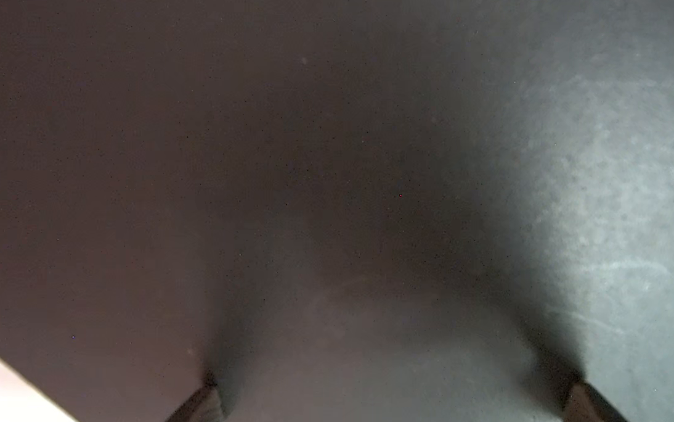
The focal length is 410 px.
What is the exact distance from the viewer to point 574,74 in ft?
0.20

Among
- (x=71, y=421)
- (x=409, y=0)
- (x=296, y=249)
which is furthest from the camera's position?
(x=71, y=421)

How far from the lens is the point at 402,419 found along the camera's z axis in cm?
10.1

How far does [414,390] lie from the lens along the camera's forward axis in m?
0.10

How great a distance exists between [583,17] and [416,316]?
0.194ft

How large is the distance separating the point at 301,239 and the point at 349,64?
3.2cm

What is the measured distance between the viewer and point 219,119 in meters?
0.07

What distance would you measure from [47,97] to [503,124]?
0.243 feet

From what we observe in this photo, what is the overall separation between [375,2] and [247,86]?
0.02m

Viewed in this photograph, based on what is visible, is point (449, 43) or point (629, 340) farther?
point (629, 340)

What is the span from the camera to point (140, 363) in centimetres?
9.9

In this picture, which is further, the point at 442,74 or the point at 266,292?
the point at 266,292

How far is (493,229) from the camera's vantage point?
0.245 feet

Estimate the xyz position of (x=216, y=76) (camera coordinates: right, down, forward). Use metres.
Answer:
(-0.018, -0.020, 0.067)

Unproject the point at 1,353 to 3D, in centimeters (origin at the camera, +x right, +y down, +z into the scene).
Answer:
(-7.2, 2.8, 10.1)

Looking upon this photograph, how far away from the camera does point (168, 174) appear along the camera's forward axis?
7.6 centimetres

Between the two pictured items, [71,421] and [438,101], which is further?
[71,421]

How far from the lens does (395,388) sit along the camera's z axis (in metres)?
0.10

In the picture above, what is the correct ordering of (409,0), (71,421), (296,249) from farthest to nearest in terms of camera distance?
(71,421)
(296,249)
(409,0)

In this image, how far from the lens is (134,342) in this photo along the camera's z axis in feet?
0.31

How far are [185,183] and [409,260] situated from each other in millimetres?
43

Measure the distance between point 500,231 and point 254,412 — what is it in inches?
2.76

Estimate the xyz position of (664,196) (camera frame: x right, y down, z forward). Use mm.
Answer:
(59, -2, 68)
